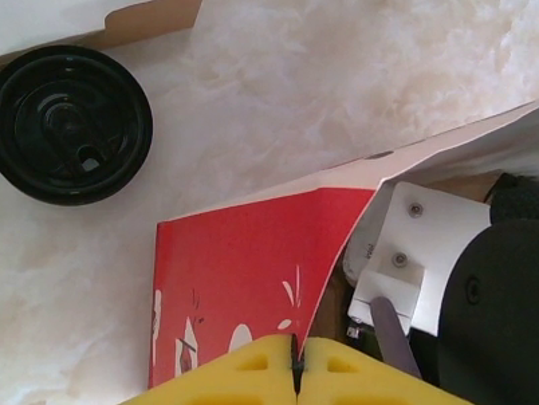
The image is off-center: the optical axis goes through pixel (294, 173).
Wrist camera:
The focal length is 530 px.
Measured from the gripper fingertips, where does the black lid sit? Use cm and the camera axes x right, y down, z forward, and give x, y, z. (-13.5, -6.8, 21.5)
